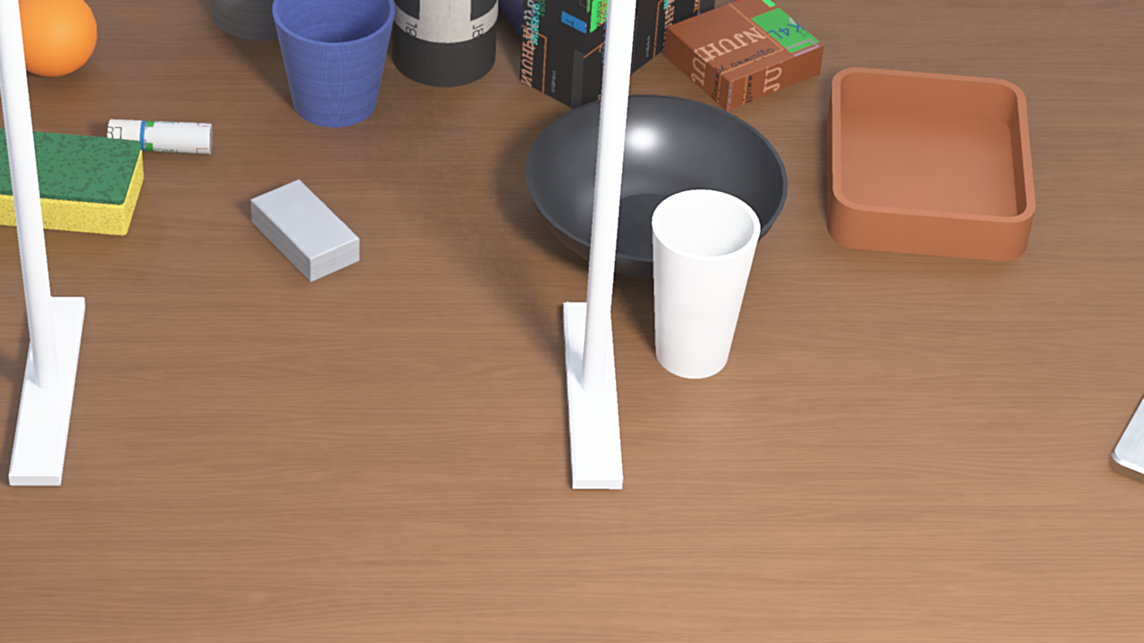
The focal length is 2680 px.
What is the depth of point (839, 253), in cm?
181.3
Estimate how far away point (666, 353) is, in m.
1.71
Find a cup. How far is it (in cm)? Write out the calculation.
Position in the image: (700, 278)
Edges: (706, 190), (706, 376)
Span in pixels = 376 - 190 = 186 px
Physical span ≈ 12.1 cm
Distance from the camera = focal length · physical span / span in pixels = 2680 · 12.1 / 186 = 174.3 cm
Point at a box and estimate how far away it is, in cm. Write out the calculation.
Position in the image: (743, 51)
Edges: (685, 73), (802, 27)
Span in pixels = √((802 - 685)² + (73 - 27)²) = 126 px
Physical span ≈ 9.4 cm
Distance from the camera = focal length · physical span / span in pixels = 2680 · 9.4 / 126 = 199.9 cm
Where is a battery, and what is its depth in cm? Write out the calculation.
Position in the image: (164, 135)
Edges: (107, 134), (211, 138)
Span in pixels = √((211 - 107)² + (138 - 134)²) = 104 px
Physical span ≈ 7.2 cm
Distance from the camera = focal length · physical span / span in pixels = 2680 · 7.2 / 104 = 185.5 cm
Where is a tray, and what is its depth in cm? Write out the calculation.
Position in the image: (929, 164)
Edges: (826, 155), (1031, 172)
Span in pixels = √((1031 - 826)² + (172 - 155)²) = 206 px
Physical span ≈ 14.1 cm
Distance from the camera = focal length · physical span / span in pixels = 2680 · 14.1 / 206 = 183.4 cm
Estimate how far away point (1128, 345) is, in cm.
176.0
